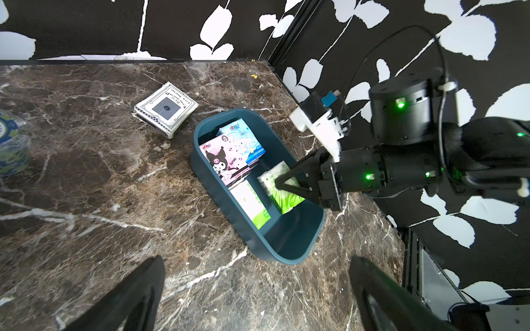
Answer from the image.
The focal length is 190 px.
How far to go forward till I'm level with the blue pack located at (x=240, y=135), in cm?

24.6

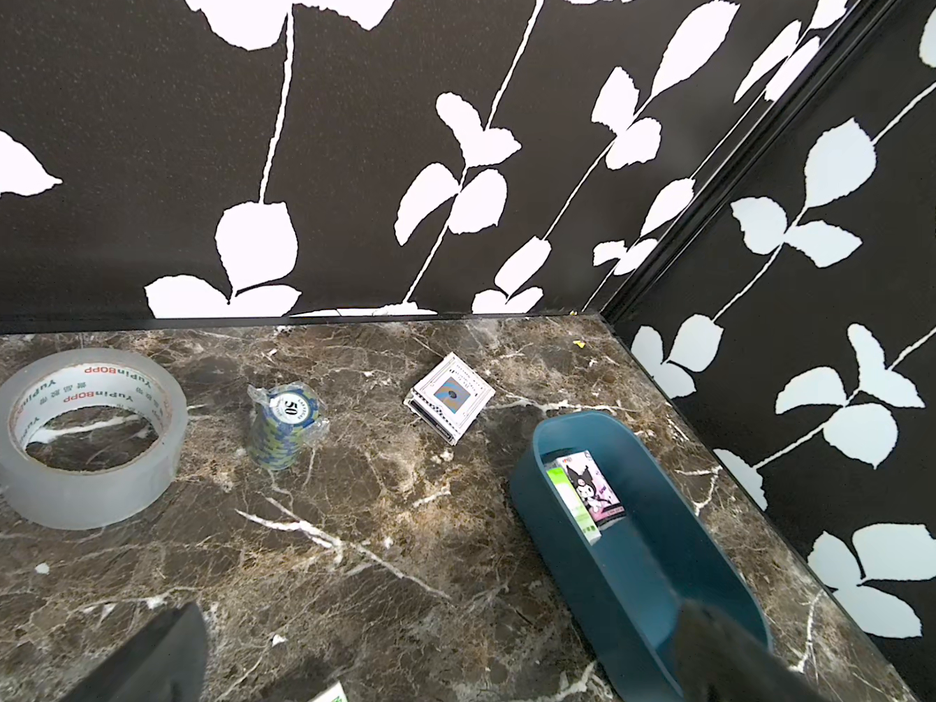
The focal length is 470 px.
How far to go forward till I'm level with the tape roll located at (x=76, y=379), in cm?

20.8

